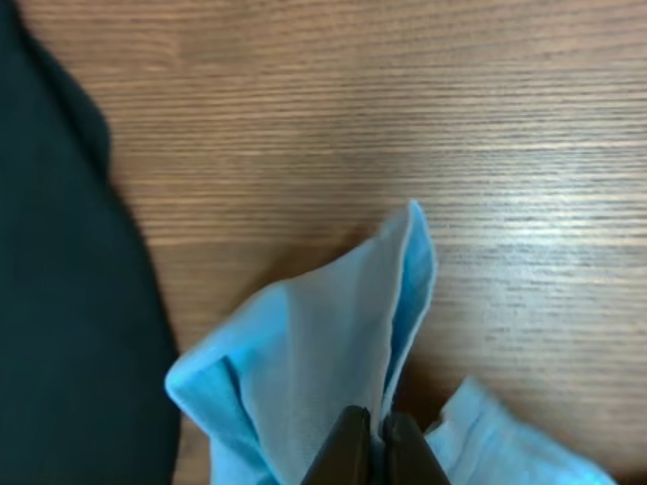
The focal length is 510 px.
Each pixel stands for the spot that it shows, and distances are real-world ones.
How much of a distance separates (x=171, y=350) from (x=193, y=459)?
0.053 metres

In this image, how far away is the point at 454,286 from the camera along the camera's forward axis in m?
0.220

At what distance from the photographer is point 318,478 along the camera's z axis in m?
0.066

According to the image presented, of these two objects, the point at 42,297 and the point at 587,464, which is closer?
the point at 587,464

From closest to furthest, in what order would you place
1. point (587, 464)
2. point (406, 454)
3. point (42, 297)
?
point (406, 454)
point (587, 464)
point (42, 297)

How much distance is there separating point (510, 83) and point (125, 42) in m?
0.179

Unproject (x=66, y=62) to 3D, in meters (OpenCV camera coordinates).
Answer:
(-0.120, -0.085, 0.255)

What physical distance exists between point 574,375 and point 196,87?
0.706 ft

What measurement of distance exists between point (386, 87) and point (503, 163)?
0.204 ft

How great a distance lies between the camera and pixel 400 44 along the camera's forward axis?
224 mm

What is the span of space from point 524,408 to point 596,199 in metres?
0.097

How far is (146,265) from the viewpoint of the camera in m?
0.245

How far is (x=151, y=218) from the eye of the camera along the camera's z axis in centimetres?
24.7

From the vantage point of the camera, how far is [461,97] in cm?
21.9

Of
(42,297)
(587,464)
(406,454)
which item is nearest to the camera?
(406,454)

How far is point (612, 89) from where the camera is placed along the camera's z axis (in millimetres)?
207

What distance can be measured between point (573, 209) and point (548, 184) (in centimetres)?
1.5

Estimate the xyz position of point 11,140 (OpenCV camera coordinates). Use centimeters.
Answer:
(-14.0, -4.6, 24.6)

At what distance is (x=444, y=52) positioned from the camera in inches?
8.69

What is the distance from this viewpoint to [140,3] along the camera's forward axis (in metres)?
0.248

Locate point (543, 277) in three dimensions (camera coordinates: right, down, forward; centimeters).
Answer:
(9.7, 1.5, 21.3)

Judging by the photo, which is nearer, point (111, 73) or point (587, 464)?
point (587, 464)

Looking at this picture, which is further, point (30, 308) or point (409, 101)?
point (30, 308)
